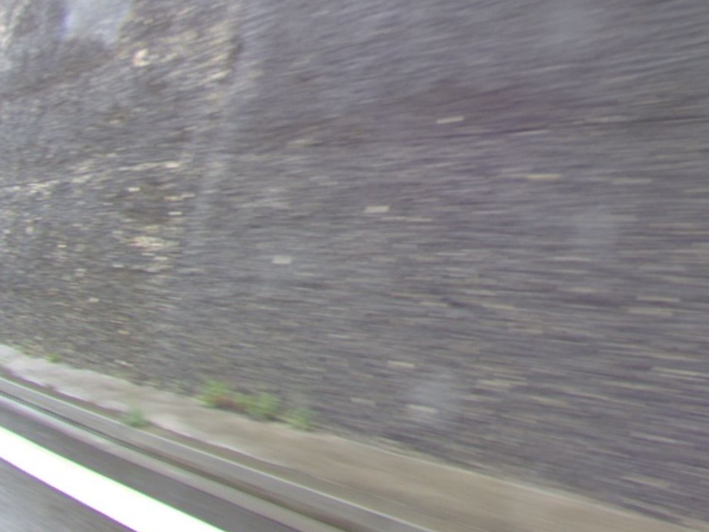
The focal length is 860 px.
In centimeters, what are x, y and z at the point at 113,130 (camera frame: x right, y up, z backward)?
(-284, 161, -1101)

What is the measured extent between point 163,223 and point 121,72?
3.13 meters

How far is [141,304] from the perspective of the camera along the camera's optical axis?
29.4 feet

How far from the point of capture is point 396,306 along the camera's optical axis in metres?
6.02

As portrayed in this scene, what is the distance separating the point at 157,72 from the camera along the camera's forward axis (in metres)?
10.2

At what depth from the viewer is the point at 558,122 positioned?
500 centimetres

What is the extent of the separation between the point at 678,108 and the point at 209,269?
4.78 m

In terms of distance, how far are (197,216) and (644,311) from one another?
5.19 metres

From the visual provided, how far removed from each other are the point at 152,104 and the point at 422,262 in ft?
18.0

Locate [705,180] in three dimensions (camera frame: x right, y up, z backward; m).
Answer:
(1.77, 0.42, -4.09)

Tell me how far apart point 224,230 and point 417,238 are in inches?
104

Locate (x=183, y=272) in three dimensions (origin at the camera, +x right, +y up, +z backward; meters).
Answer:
(-1.55, -0.05, -8.47)

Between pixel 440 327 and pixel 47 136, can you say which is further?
pixel 47 136

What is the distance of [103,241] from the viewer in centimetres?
1031

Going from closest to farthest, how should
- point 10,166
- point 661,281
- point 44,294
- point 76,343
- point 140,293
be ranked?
point 661,281 → point 140,293 → point 76,343 → point 44,294 → point 10,166

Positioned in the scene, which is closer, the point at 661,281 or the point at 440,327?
the point at 661,281

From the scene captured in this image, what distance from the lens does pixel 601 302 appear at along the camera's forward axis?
4480mm

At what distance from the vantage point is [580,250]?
4675mm

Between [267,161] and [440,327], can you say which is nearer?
[440,327]

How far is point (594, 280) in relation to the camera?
4658 mm

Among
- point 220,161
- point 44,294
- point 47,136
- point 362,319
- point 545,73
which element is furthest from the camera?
point 47,136

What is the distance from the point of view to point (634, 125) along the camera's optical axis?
456 cm

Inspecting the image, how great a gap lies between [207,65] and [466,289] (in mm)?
5157
